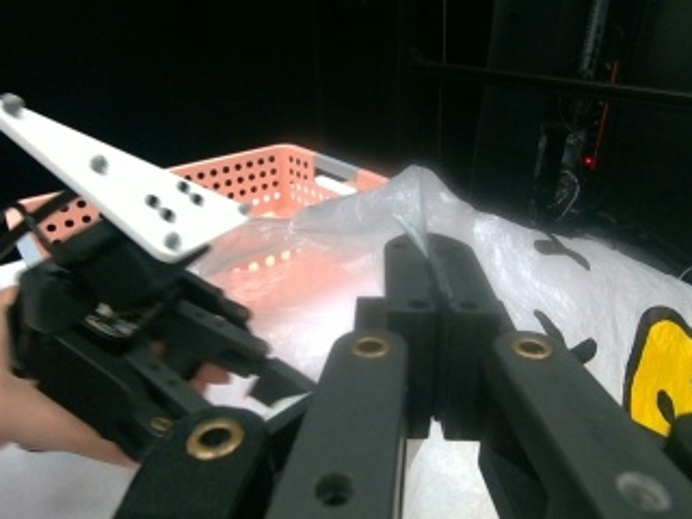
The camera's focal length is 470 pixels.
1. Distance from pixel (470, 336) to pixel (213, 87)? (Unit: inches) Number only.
54.8
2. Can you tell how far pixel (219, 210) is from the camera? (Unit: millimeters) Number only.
196
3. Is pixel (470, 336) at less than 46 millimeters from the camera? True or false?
False
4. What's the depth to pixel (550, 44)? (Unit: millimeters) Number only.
1447
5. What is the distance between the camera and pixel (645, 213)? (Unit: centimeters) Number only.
171.2
